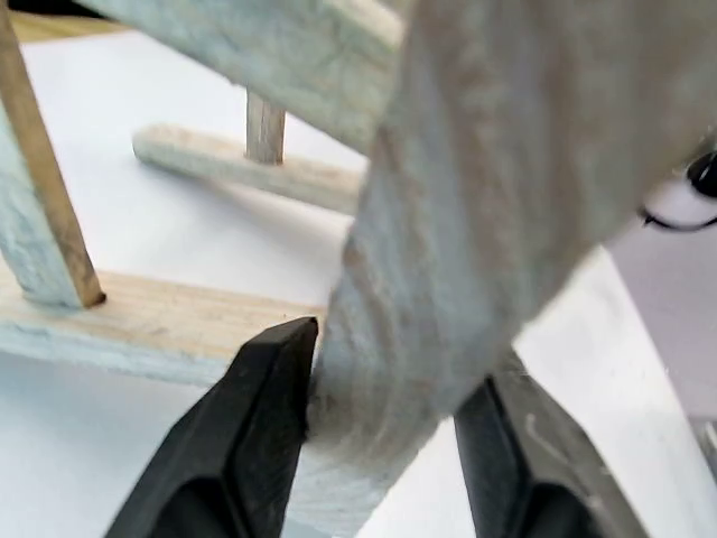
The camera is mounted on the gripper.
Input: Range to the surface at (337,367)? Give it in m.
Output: 0.07 meters
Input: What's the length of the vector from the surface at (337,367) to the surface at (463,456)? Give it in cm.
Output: 3 centimeters
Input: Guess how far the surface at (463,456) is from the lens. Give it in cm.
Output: 7 centimeters
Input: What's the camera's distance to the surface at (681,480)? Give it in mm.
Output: 198 millimeters
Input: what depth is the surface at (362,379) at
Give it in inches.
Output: 3 inches
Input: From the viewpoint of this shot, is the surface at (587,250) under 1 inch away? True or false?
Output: false
